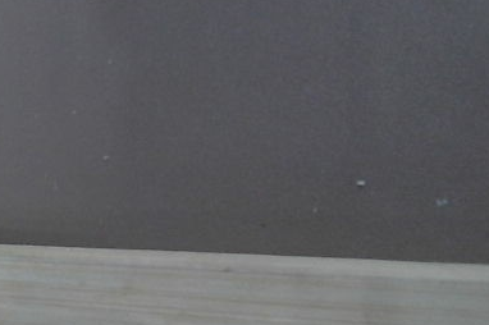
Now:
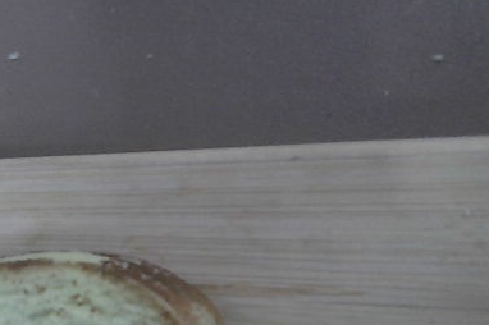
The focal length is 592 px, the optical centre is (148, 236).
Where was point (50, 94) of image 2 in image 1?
[13, 183]
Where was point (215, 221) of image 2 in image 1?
[155, 321]
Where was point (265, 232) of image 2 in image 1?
out of view
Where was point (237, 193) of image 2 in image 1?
[175, 297]
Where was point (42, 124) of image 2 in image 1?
[4, 211]
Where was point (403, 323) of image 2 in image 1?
out of view
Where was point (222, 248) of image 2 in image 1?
out of view
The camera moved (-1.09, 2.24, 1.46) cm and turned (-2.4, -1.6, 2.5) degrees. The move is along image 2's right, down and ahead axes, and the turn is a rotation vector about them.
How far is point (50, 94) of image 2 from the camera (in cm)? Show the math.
In image 1: (13, 183)
Lens distortion: small
Corrected for the turn = (13, 183) rotated by (2.4, 1.6, -2.5) degrees = (27, 164)
Shift in y = 164 - 94 = 70 px
Pixels from centre = 164 - 236 = -72 px
Depth = (focal length × move down - pixels from centre × move ahead) / shift = (592 × 2.24 - (-72) × 1.46) / 70 = (1326.08 - (-105.12)) / 70 = 1431.2 / 70 = 20.4 cm
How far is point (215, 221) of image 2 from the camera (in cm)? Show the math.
In image 1: (155, 321)
Lens distortion: small
Corrected for the turn = (155, 321) rotated by (2.4, 1.6, -2.5) degrees = (175, 295)
Shift in y = 295 - 221 = 74 px
Pixels from centre = 295 - 236 = 59 px
Depth = (focal length × move down - pixels from centre × move ahead) / shift = (592 × 2.24 - 59 × 1.46) / 74 = (1326.08 - 86.14) / 74 = 1239.94 / 74 = 16.8 cm
